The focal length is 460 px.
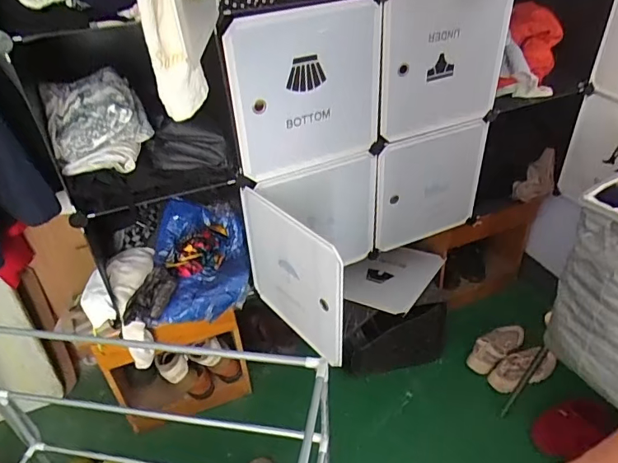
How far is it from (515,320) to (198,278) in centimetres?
154.6

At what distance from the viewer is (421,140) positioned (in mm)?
1258

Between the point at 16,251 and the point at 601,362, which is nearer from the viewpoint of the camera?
the point at 601,362

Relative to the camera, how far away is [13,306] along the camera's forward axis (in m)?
1.533

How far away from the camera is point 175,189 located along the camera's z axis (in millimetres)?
1089

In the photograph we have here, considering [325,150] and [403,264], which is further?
[403,264]

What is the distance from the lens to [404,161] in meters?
1.287

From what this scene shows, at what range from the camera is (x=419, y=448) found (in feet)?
4.963

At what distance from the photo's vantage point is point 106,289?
1.177 meters

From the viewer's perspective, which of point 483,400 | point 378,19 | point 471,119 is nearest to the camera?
point 378,19

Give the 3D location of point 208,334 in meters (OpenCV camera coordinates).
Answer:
(-0.311, 0.319, 1.426)

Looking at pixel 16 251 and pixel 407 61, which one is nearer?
pixel 407 61

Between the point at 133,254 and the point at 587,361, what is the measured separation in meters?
1.189

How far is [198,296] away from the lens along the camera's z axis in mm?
1213

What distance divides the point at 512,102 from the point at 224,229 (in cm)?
92.4

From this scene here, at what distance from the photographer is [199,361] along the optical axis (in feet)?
4.975

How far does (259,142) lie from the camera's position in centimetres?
107.9

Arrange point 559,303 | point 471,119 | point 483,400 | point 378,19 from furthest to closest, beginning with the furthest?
point 483,400, point 471,119, point 559,303, point 378,19

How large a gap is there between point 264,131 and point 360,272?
0.730m

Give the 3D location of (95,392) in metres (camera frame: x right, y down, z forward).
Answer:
(-0.829, 0.624, 1.794)

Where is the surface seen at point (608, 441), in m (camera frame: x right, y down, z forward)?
(0.188, 0.132, 0.291)

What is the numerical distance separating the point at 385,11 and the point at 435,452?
4.341 feet

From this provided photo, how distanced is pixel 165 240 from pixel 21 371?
84.3cm
